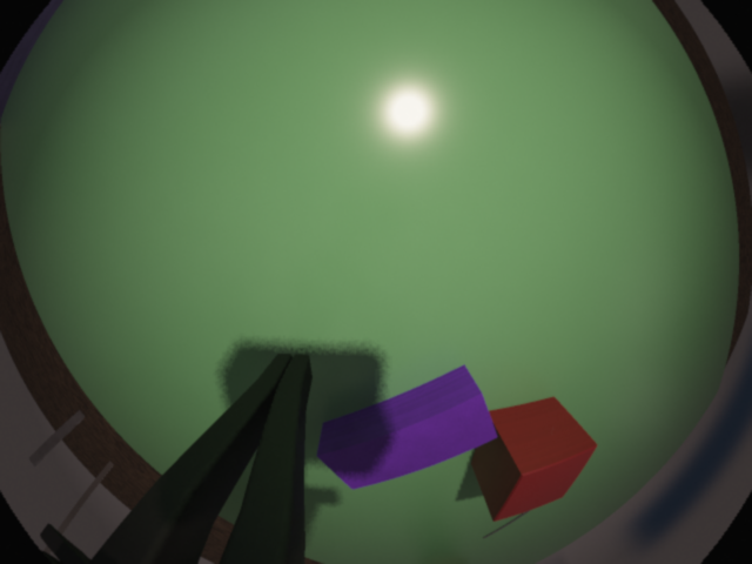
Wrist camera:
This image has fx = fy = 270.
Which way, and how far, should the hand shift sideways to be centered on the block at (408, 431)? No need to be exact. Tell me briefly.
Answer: Estimate: 5 centimeters right.
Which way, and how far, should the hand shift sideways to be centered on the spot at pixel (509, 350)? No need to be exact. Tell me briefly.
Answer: Estimate: 11 centimeters right.
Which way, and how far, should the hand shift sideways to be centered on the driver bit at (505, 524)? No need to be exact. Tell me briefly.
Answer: Estimate: 18 centimeters right.
